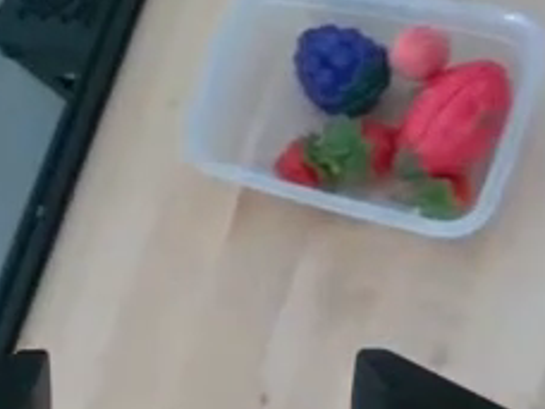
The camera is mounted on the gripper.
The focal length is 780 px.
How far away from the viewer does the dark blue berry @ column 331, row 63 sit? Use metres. 0.438m
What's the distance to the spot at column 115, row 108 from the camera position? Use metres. 0.520m
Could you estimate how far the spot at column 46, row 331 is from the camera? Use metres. 0.487m
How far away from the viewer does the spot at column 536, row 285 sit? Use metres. 0.427m
